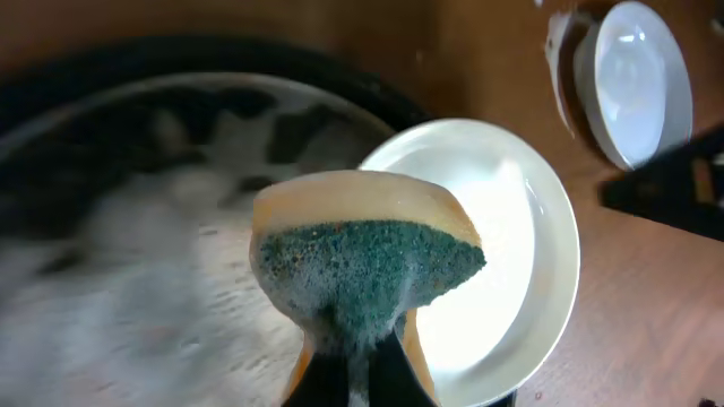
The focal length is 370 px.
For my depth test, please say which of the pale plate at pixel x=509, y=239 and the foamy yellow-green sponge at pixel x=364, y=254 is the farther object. The pale plate
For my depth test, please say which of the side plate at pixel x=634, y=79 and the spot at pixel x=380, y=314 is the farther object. The side plate at pixel x=634, y=79
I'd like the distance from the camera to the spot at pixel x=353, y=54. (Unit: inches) 10.1 in
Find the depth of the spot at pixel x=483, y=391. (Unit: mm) 246 mm
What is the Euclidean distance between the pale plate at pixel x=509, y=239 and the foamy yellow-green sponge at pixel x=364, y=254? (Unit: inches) 9.1 in
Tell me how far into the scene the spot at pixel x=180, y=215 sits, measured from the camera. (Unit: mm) 197 mm
